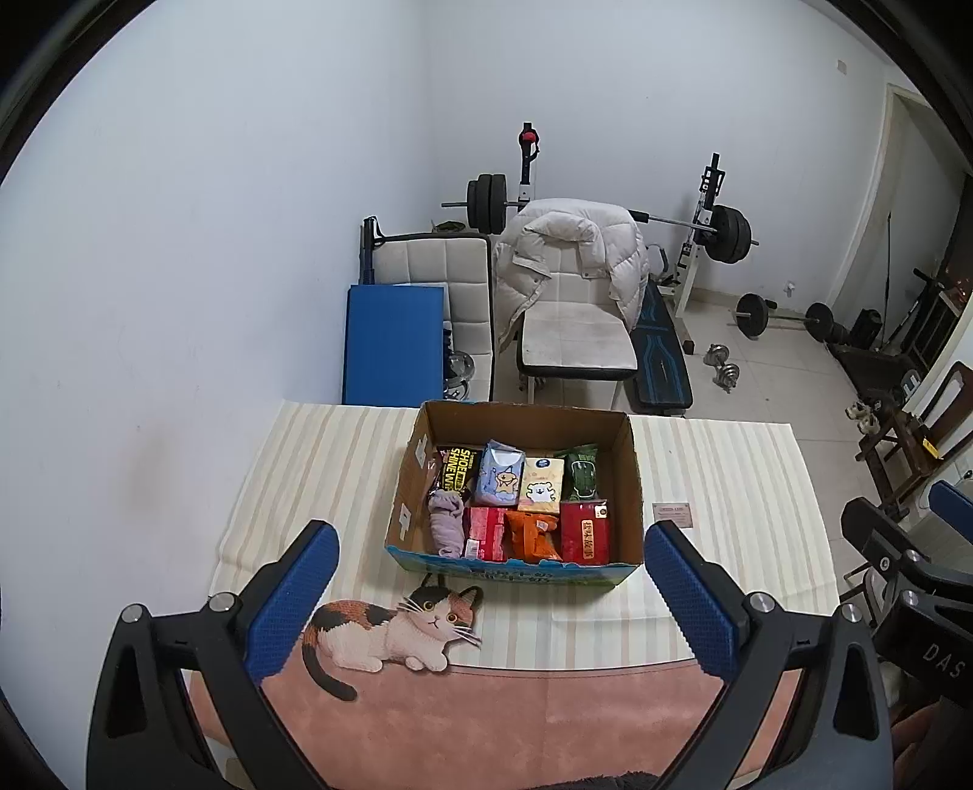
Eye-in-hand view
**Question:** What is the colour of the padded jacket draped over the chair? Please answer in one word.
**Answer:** White

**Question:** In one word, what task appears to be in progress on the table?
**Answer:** Packing

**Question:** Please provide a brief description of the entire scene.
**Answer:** An open cardboard box holding an assortment of colourful packets and a rolled, soft mauve item rests on a table with a striped covering and a cat illustration. Two dark gripper fingers with blue pads extend into the foreground on either side of the box. Behind the table, there are chairs, a barbell on a rack and other exercise equipment in a white-walled room.

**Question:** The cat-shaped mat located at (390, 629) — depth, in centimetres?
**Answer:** 45.0cm

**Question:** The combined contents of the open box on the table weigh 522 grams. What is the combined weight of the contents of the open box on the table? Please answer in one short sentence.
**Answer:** The contents of the box weigh 522 grams in total.

